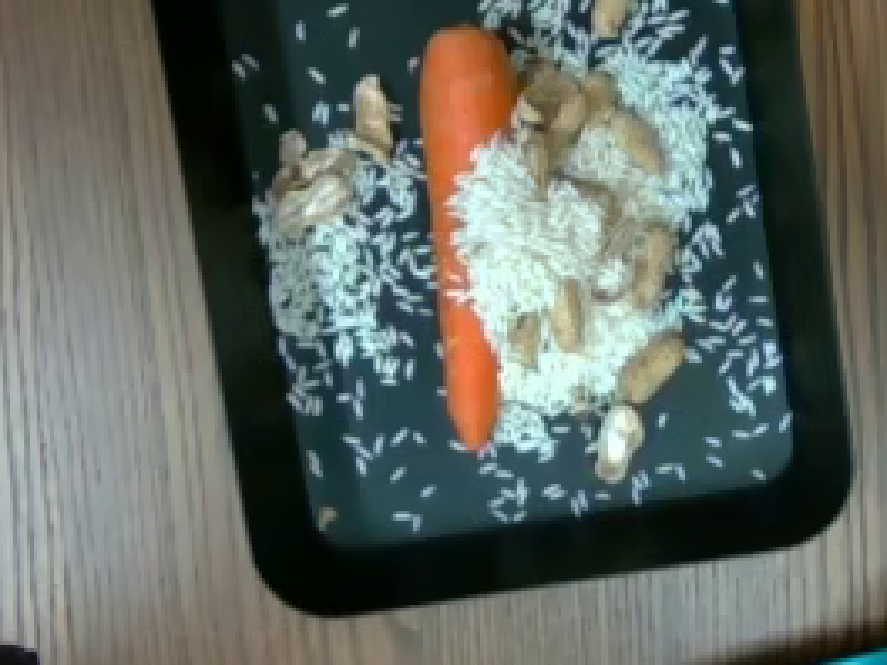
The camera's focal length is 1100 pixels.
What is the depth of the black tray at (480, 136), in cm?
36.0
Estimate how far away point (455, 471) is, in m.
0.369
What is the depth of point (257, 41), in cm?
35.5
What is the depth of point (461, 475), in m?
0.369
